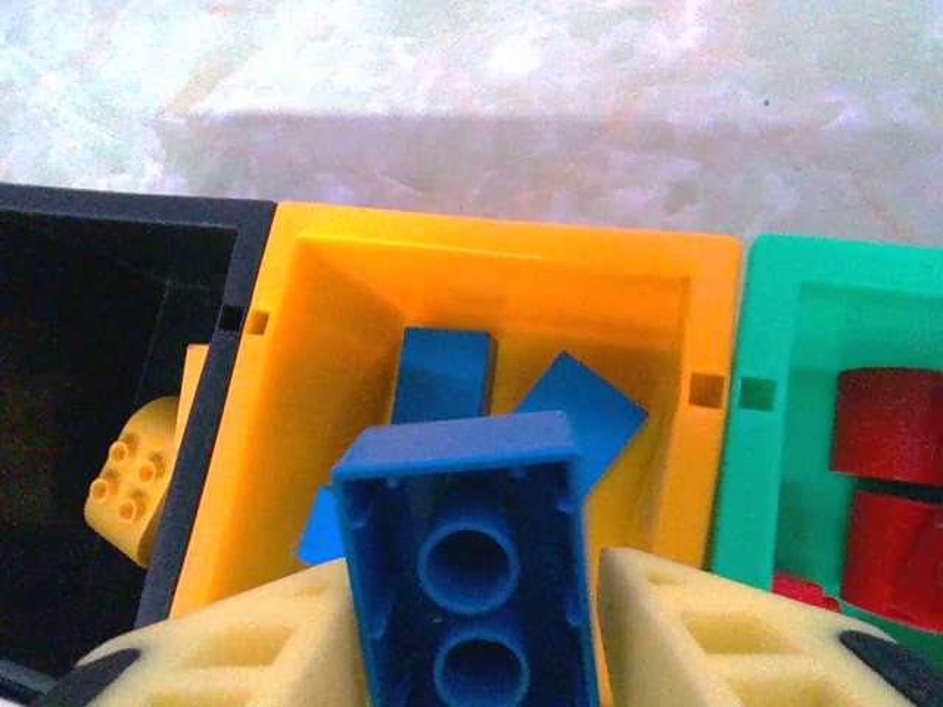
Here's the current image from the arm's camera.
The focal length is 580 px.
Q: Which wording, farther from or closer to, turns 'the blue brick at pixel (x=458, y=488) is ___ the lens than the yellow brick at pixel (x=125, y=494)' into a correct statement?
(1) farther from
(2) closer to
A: (2)
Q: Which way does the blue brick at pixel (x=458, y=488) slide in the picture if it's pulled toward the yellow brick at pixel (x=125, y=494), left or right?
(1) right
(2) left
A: (2)
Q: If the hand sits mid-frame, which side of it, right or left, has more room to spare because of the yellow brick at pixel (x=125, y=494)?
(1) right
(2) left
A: (1)
